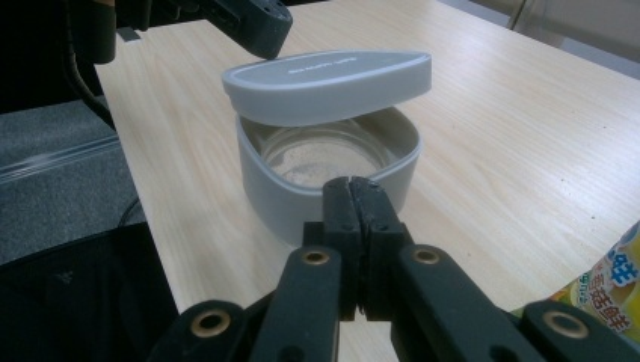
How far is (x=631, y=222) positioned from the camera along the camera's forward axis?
25.1 centimetres

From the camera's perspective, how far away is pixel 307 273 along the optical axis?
0.066 meters

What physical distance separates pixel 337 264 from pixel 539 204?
0.259 m

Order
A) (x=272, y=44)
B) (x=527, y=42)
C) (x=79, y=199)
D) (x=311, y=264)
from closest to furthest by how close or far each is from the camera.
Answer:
(x=311, y=264), (x=272, y=44), (x=527, y=42), (x=79, y=199)

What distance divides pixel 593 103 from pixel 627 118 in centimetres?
3.6

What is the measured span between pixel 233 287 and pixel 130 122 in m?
0.202

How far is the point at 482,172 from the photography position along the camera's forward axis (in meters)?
0.286

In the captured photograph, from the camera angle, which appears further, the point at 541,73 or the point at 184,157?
the point at 541,73

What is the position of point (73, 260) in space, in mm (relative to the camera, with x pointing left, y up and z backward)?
(257, -82, -340)

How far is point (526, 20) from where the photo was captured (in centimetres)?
137.7

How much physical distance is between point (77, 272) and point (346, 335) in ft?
0.957

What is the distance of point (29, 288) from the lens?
0.308 metres

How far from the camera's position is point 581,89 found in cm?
39.9

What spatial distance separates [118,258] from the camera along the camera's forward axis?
1.113 ft

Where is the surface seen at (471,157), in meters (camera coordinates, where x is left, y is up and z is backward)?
(-0.140, 0.022, -0.299)

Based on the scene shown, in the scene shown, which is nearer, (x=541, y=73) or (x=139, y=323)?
(x=139, y=323)

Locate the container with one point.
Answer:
[302,187]

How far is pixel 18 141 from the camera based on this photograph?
1130 millimetres
